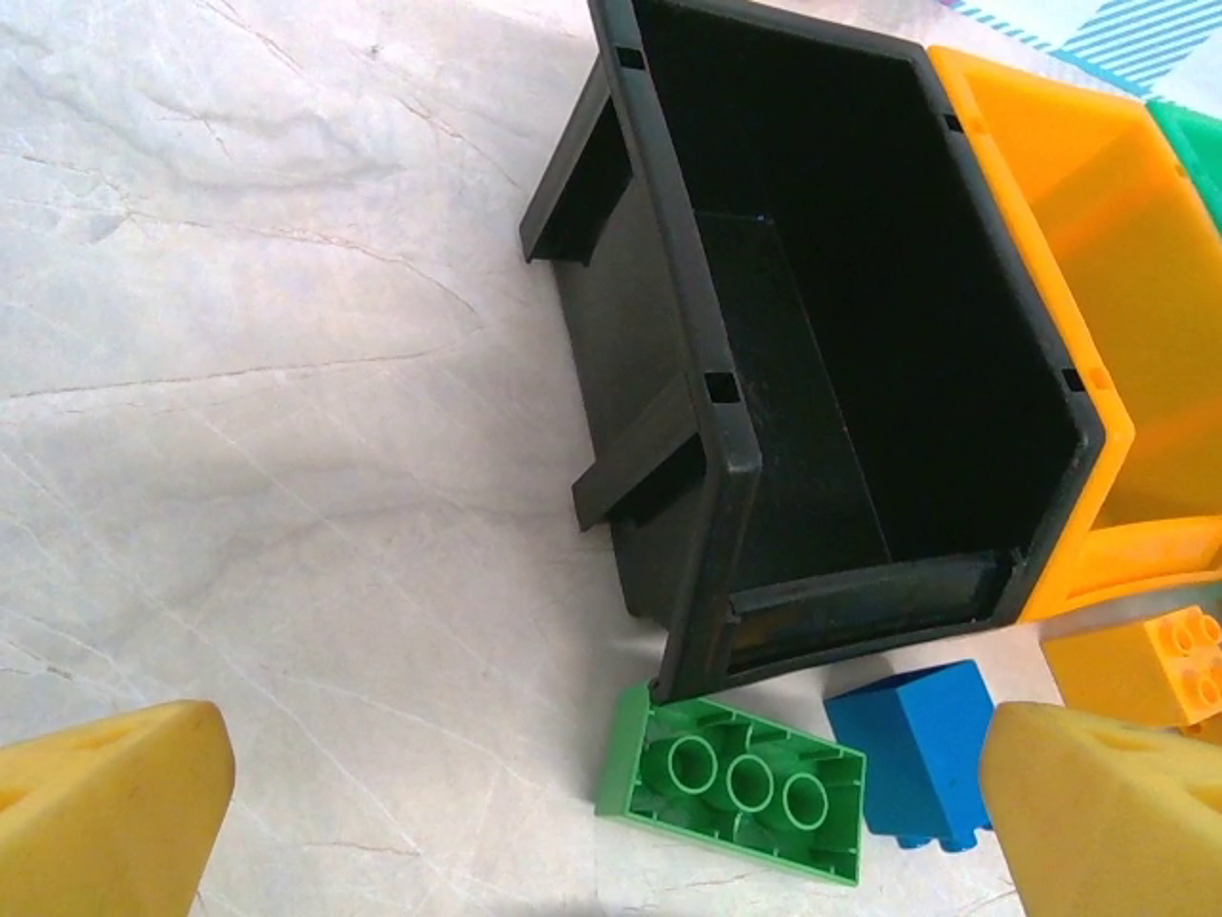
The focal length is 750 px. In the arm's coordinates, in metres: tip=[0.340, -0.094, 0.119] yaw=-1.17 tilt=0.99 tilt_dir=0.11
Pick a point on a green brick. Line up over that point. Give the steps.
Green brick: at (736, 780)
Going straight down, the gripper lands at: (436, 793)
Gap right in the picture ≈ 0.073 m
Gap up in the picture ≈ 0.003 m
Picture right, in the arm's axes = (cos(yaw), sin(yaw)) = (cos(-1.17), sin(-1.17)) = (0.390, -0.921)
Picture up, in the arm's axes = (-sin(yaw), cos(yaw)) = (0.921, 0.390)
Move = gap right * picture right + gap up * picture up = 0.073 * (0.390, -0.921) + 0.003 * (0.921, 0.390) = (0.031, -0.066) m
Target = tip + move = (0.340, -0.094) + (0.031, -0.066) = (0.371, -0.160) m
Distance to move = sqrt(0.031^2 + (-0.066)^2) = 0.073 m
Lined up to begin with (within 0.02 m)? 0.073 >= 0.02, so no
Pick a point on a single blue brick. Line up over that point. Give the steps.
Single blue brick: at (925, 749)
Going straight down, the gripper lands at: (436, 793)
Gap right in the picture ≈ 0.119 m
Gap up in the picture ≈ 0.010 m
Picture right, in the arm's axes = (cos(yaw), sin(yaw)) = (cos(-1.17), sin(-1.17)) = (0.390, -0.921)
Picture up, in the arm's axes = (-sin(yaw), cos(yaw)) = (0.921, 0.390)
Move = gap right * picture right + gap up * picture up = 0.119 * (0.390, -0.921) + 0.010 * (0.921, 0.390) = (0.056, -0.106) m
Target = tip + move = (0.340, -0.094) + (0.056, -0.106) = (0.396, -0.200) m
Distance to move = sqrt(0.056^2 + (-0.106)^2) = 0.120 m
Lined up to begin with (within 0.02 m)? 0.120 >= 0.02, so no
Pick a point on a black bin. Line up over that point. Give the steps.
Black bin: at (669, 268)
Going straight down, the gripper lands at: (436, 793)
Gap right in the picture ≈ 0.023 m
Gap up in the picture ≈ 0.099 m
Picture right, in the arm's axes = (cos(yaw), sin(yaw)) = (cos(-1.17), sin(-1.17)) = (0.390, -0.921)
Picture up, in the arm's axes = (-sin(yaw), cos(yaw)) = (0.921, 0.390)
Move = gap right * picture right + gap up * picture up = 0.023 * (0.390, -0.921) + 0.099 * (0.921, 0.390) = (0.100, 0.017) m
Target = tip + move = (0.340, -0.094) + (0.100, 0.017) = (0.440, -0.077) m
Distance to move = sqrt(0.100^2 + 0.017^2) = 0.101 m
Lined up to begin with (within 0.02 m)? 0.101 >= 0.02, so no
